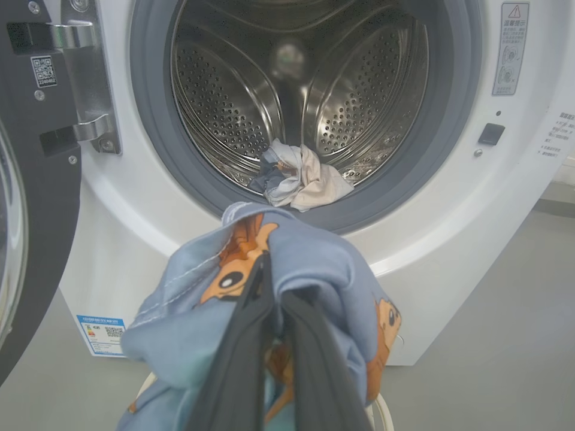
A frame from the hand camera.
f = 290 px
the washing machine door located at (47, 210) depth - 23.2 centimetres
the light blue garment located at (317, 257) depth - 9.3 centimetres
the spot at pixel (84, 157) depth - 28.8 centimetres
the spot at pixel (347, 203) depth - 38.1 centimetres
the spot at pixel (554, 310) depth - 74.2 centimetres
the spot at pixel (520, 30) depth - 25.0 centimetres
dist the light blue garment located at (317, 257) to the spot at pixel (165, 109) - 24.5 centimetres
